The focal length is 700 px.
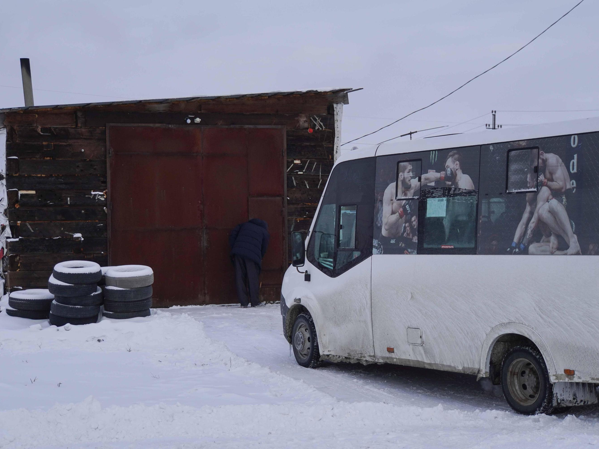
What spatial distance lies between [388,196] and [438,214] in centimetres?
80

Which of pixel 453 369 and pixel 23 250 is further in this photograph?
pixel 23 250

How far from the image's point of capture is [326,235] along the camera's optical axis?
28.2 ft

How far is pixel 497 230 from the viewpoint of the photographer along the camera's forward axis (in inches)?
253

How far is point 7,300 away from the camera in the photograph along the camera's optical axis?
12.7 m

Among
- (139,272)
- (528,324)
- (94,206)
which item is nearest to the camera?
(528,324)

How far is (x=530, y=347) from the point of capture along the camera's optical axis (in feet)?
20.4

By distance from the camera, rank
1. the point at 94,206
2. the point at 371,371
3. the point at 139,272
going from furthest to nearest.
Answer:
the point at 94,206, the point at 139,272, the point at 371,371

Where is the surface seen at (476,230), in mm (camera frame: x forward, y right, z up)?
(6625, 1659, -59)

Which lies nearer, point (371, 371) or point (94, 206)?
point (371, 371)

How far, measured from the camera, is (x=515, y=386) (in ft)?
20.8

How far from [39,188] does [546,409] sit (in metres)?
10.5

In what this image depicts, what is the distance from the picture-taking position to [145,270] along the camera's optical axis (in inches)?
457

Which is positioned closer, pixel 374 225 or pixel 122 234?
pixel 374 225

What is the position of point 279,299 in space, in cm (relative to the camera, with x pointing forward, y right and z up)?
(1468, -41, -156)

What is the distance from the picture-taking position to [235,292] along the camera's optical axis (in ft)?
48.0

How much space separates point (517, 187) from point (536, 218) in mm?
370

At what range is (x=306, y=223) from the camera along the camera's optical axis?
1500 cm

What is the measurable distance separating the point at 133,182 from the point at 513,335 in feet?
30.9

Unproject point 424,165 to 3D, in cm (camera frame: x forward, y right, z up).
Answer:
(725, 128, 60)

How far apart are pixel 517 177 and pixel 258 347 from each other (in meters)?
4.88

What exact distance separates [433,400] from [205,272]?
8.18 meters

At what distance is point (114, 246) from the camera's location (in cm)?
1387
